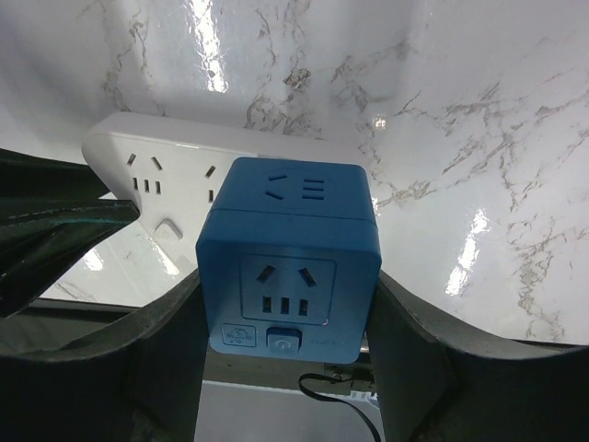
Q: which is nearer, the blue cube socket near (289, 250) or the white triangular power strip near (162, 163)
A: blue cube socket
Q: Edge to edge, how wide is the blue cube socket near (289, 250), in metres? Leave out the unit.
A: 0.058
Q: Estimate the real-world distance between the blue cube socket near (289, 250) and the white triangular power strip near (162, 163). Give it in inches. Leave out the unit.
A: 4.1
